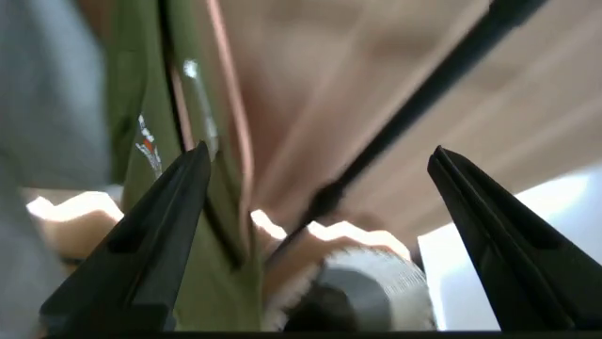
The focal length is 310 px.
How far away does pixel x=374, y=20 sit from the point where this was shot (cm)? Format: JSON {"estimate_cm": 45.2}
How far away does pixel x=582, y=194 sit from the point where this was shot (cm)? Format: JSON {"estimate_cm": 73.4}
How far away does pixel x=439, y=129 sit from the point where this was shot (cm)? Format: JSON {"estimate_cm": 68.7}
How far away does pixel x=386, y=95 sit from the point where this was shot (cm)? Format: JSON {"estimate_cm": 59.7}
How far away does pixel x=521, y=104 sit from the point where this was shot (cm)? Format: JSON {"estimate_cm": 61.0}
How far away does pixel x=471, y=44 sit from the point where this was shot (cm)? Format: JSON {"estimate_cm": 19.2}
